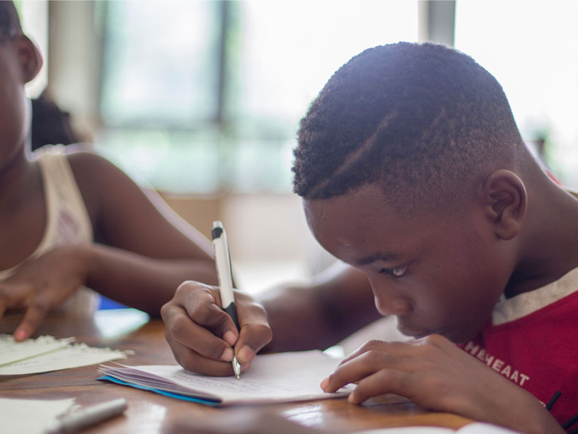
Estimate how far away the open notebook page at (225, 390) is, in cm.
68.5
